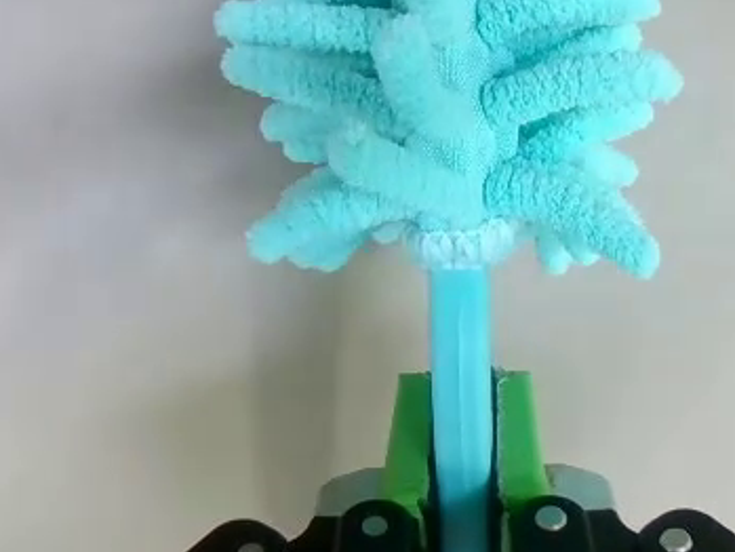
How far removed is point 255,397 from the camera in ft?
0.640

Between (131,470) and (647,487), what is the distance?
0.153m

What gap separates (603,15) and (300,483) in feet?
0.477

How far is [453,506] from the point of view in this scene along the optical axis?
12.0 centimetres

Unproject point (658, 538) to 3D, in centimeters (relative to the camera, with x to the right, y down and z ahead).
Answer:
(4.0, 3.7, 9.8)

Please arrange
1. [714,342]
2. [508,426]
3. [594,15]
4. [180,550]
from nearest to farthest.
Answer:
[594,15] < [508,426] < [180,550] < [714,342]

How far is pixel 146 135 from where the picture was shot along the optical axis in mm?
179

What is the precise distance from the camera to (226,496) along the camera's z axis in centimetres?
19.8

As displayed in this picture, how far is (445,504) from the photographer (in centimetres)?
12.0

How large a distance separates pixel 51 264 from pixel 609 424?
16.1 cm

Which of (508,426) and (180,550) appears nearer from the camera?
(508,426)

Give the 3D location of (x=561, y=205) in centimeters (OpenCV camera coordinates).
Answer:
(2.8, -1.0, 10.8)

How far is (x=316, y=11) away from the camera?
10.6 cm

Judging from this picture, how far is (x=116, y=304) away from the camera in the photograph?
7.26 inches

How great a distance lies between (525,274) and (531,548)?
0.370 feet

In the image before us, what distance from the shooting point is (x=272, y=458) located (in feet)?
0.652

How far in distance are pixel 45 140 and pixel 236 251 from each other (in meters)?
0.055

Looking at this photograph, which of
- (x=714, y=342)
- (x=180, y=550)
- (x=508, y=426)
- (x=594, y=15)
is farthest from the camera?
(x=714, y=342)

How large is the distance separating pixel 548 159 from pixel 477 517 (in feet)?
0.191

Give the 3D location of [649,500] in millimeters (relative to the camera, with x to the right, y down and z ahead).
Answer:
(88, 73, 225)

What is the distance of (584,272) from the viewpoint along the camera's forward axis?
0.679ft

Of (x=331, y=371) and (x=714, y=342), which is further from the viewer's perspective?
(x=714, y=342)
